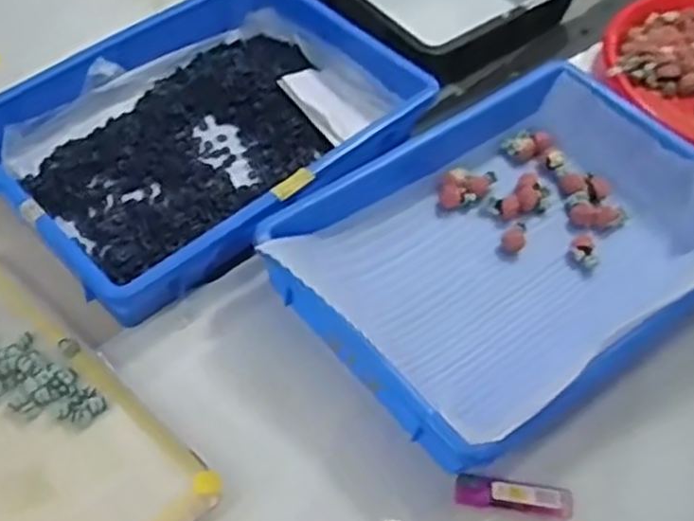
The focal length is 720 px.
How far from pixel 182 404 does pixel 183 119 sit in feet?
1.00

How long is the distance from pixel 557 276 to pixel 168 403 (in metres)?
0.34

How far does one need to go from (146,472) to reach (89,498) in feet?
0.14

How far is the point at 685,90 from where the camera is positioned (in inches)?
32.75

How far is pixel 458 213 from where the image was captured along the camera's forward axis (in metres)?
0.68

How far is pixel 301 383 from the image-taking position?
53.8 cm

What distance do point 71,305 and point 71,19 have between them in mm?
366

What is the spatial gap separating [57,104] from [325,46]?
270 millimetres

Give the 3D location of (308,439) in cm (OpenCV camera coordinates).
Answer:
(-3.0, 13.2, 51.7)

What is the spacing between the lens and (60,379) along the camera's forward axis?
505 millimetres

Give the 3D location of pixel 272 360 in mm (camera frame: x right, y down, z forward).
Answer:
(-60, 78, 547)

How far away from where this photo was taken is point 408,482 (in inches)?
20.11

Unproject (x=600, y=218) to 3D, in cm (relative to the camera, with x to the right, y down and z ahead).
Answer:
(21.4, -3.0, 68.9)

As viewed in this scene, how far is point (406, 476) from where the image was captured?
51.3 cm

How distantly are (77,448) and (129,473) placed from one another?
4.3cm

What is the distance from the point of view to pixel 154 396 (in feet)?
1.71

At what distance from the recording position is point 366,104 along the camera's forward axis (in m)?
0.73

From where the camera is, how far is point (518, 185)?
2.277ft
